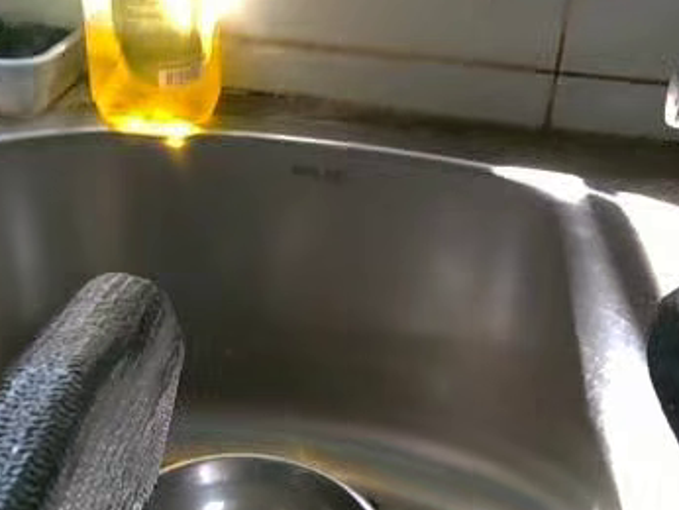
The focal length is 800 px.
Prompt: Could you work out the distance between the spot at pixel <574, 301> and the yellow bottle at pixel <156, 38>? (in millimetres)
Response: 252mm

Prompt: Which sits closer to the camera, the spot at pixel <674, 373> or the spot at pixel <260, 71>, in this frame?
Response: The spot at pixel <674, 373>

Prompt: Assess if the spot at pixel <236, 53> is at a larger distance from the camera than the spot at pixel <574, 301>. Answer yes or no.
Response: Yes

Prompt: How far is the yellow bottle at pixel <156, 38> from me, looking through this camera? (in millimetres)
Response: 410mm

